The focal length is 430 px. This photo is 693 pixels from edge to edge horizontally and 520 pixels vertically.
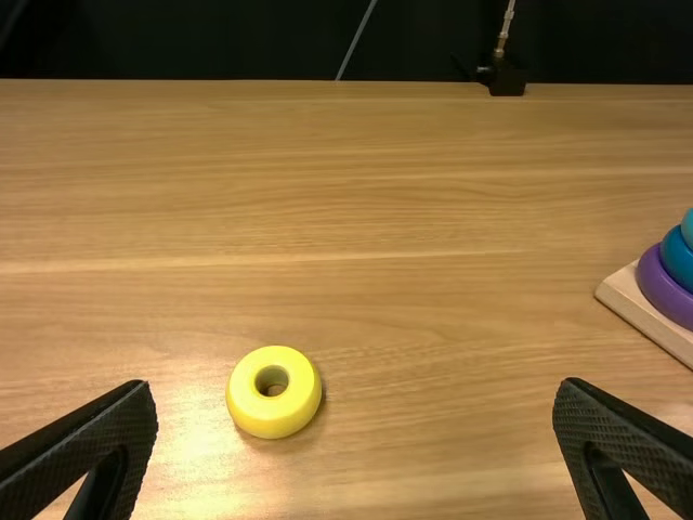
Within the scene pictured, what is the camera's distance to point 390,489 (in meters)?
0.196

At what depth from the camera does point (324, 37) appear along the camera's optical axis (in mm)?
577

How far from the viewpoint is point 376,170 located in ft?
1.336

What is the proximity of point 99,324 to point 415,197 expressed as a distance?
0.852 feet

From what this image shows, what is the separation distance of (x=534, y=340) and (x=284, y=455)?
0.541ft

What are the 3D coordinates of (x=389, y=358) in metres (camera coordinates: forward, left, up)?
(0.250, -0.023, -0.059)

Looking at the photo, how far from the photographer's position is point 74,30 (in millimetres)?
550

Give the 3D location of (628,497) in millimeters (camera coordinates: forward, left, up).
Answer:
(63, -42, -36)

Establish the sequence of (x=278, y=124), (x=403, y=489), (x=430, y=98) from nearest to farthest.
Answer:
(x=403, y=489), (x=278, y=124), (x=430, y=98)

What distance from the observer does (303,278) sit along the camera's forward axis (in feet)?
0.971

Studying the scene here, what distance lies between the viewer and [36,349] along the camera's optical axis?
244 millimetres

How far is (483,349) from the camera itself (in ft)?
0.846

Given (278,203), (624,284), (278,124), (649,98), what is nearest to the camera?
(624,284)

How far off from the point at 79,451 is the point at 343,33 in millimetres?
615

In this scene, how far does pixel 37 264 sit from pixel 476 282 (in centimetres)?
31.0

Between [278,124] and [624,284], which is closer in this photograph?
[624,284]

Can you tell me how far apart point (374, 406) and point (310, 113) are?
0.370m

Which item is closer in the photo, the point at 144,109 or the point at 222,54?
the point at 144,109

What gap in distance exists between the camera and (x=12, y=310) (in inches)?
10.41

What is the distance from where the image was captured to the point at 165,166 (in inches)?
15.65

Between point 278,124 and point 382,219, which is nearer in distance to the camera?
point 382,219

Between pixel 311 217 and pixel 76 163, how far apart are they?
238 millimetres

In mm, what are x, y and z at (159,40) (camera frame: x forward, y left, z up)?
(563, 256, 292)
